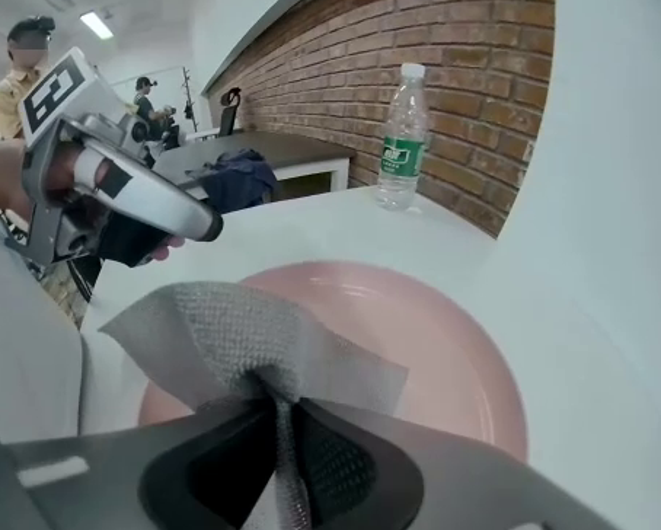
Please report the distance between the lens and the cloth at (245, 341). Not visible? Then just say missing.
Around 79 millimetres.
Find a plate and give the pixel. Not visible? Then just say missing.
(441, 350)
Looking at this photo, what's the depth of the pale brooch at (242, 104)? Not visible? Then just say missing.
missing
